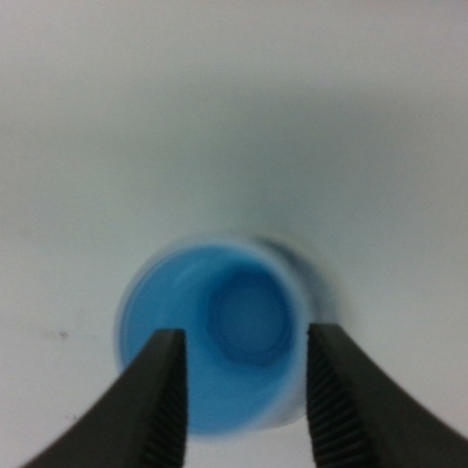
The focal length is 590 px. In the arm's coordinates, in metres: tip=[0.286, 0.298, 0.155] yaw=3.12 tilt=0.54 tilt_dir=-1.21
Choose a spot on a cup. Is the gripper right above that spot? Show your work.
Cup: at (220, 330)
Going straight down, the gripper lands at: (312, 357)
Error right in the picture ≈ -0.040 m
Error up in the picture ≈ 0.012 m
Picture right, in the arm's axes = (cos(yaw), sin(yaw)) = (cos(3.12), sin(3.12)) = (-1.000, 0.022)
Picture up, in the arm's axes = (-sin(yaw), cos(yaw)) = (-0.022, -1.000)
Move = error right × picture right + error up × picture up = -0.040 × (-1.000, 0.022) + 0.012 × (-0.022, -1.000) = (0.040, -0.013) m
New position = tip + move = (0.286, 0.298) + (0.040, -0.013) = (0.326, 0.285) m
Distance to move = √(0.040² + (-0.013)²) = 0.042 m
Lined up (within 0.02 m)? 0.042 ≥ 0.02, so no
